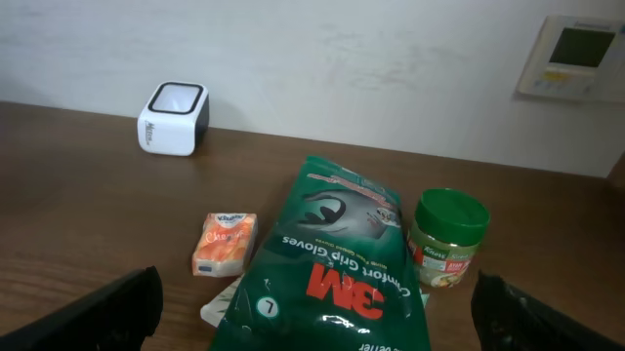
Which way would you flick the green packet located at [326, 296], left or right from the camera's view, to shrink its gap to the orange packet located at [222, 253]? left
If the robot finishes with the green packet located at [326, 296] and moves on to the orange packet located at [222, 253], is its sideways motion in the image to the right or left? left
